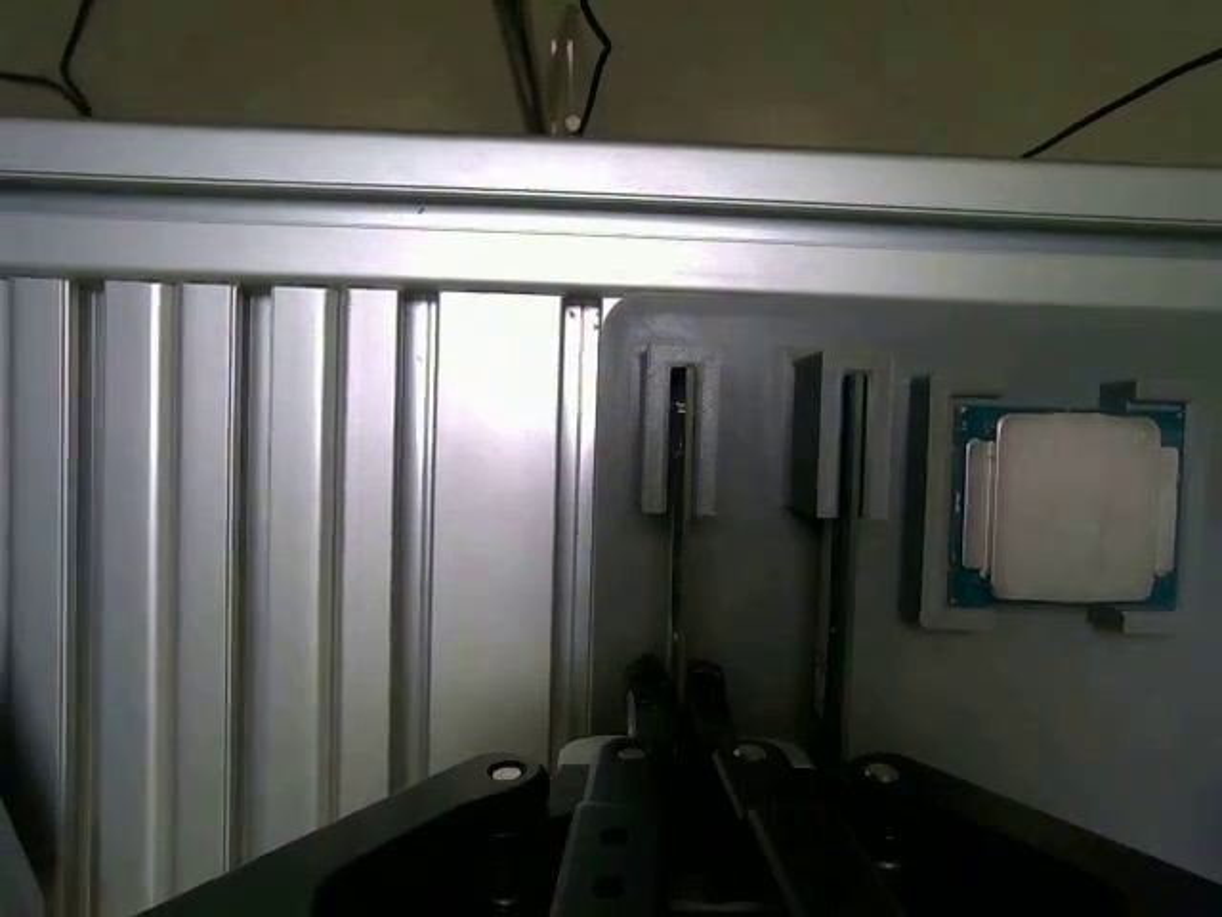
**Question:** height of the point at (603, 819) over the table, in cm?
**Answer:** 9.6 centimeters

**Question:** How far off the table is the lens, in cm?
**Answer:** 18.4 centimeters

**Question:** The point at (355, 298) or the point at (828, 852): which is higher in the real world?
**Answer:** The point at (828, 852)

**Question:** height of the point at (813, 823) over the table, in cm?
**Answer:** 10.0 centimeters

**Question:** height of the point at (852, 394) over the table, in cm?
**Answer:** 3.1 centimeters

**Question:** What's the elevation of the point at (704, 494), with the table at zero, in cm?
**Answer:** 3.0 centimeters

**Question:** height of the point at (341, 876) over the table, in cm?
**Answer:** 10.7 centimeters

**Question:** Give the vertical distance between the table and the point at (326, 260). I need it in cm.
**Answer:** 0.0 centimeters

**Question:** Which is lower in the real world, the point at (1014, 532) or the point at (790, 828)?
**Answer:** The point at (1014, 532)

